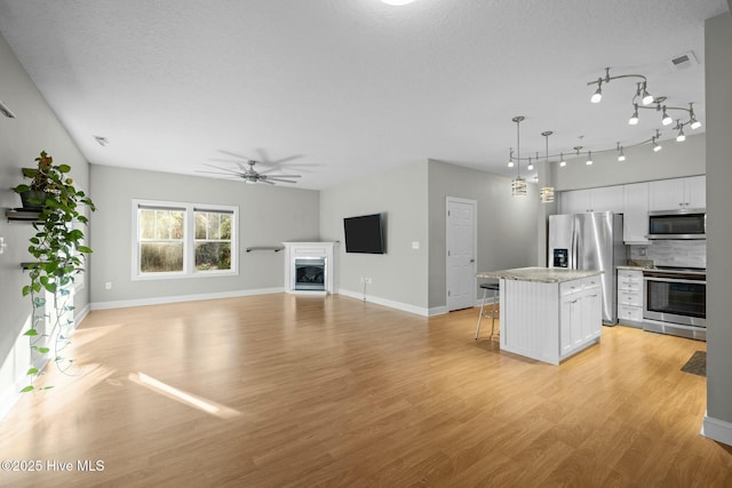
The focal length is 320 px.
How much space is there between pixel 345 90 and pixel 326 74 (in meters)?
0.33

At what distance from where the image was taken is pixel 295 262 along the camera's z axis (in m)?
7.84

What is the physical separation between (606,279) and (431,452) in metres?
4.38

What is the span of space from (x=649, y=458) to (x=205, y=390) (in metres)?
3.13

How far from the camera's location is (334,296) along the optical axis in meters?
7.43

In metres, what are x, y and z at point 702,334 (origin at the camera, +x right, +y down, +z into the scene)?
(4.18, 1.12, 4.01)

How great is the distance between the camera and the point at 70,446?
6.46 ft

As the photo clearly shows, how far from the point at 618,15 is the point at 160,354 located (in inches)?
194

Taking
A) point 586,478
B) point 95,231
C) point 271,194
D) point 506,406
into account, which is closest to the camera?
point 586,478

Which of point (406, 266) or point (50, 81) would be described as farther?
point (406, 266)

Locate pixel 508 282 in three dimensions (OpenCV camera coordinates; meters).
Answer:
(1.62, 0.44, 3.68)

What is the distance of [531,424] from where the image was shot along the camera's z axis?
2227mm

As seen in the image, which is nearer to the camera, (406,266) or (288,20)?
(288,20)

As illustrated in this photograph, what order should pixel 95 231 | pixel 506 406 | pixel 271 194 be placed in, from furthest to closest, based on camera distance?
pixel 271 194, pixel 95 231, pixel 506 406

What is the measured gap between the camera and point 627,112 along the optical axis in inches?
138

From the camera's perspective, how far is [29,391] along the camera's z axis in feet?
8.55

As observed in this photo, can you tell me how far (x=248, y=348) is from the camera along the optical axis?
383 centimetres

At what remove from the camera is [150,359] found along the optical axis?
3434 millimetres

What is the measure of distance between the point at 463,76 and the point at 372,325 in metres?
3.47

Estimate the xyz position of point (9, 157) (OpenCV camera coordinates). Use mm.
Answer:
(-2642, -645, 2393)

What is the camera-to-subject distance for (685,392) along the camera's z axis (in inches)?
106

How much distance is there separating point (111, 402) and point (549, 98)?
15.4 feet

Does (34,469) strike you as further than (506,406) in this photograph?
No
